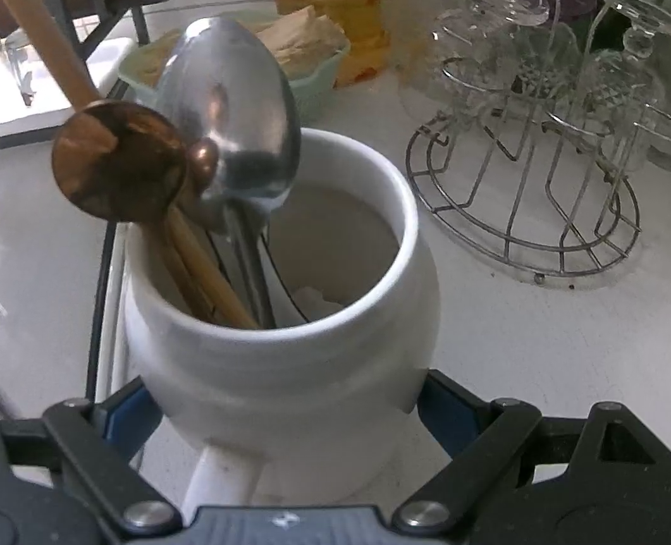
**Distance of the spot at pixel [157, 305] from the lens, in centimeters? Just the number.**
8.2

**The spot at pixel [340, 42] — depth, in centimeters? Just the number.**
28.9

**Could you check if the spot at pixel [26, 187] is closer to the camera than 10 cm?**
no

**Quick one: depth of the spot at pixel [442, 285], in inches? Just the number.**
9.9

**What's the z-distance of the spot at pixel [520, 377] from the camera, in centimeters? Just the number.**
21.6

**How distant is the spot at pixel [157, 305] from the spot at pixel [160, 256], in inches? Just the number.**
0.6

